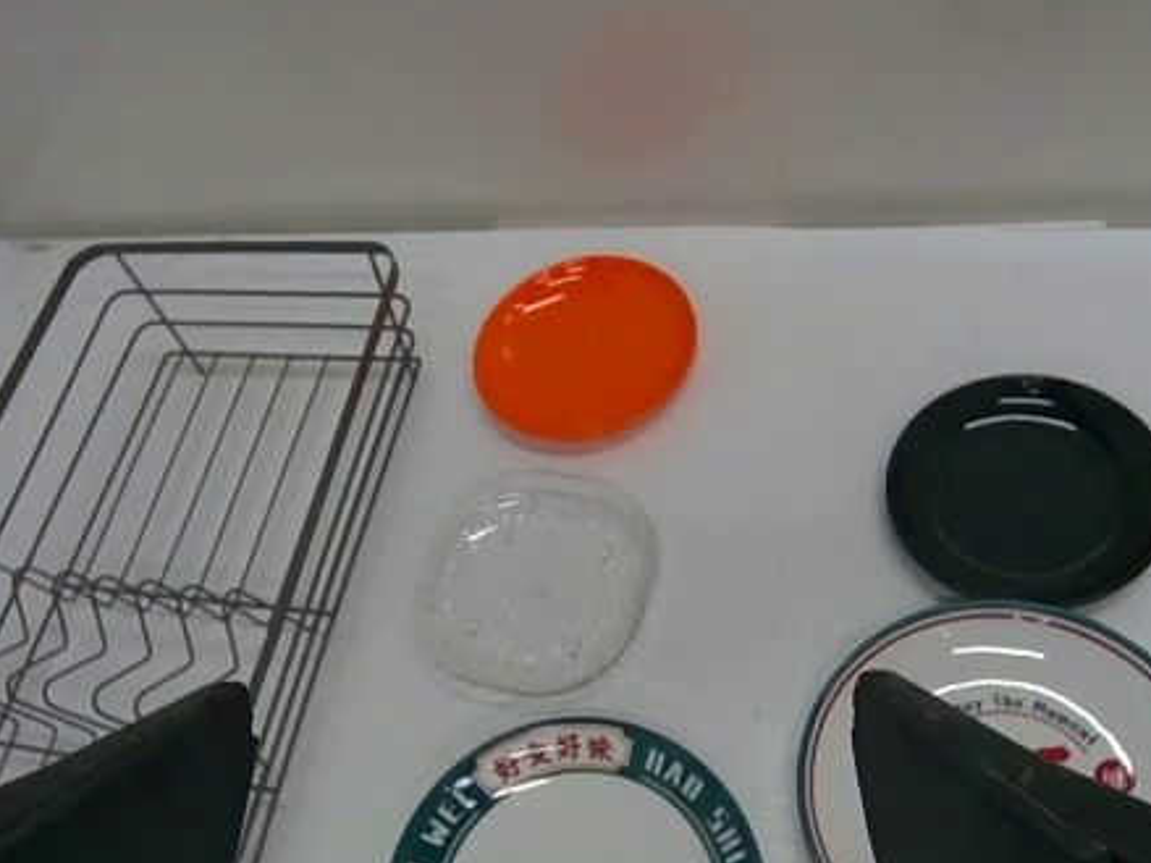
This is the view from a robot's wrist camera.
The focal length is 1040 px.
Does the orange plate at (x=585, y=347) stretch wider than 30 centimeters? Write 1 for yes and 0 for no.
0
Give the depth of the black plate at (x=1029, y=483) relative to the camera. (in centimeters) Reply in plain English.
The distance between the lens and the black plate at (x=1029, y=483) is 58.2 centimeters.
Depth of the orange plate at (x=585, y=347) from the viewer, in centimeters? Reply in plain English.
The z-distance from the camera to the orange plate at (x=585, y=347) is 69.6 centimeters.
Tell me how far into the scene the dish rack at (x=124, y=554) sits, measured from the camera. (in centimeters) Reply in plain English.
The dish rack at (x=124, y=554) appears at a camera distance of 70.7 centimeters.
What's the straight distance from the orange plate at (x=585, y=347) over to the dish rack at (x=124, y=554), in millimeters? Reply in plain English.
From the orange plate at (x=585, y=347) to the dish rack at (x=124, y=554) it is 345 millimeters.
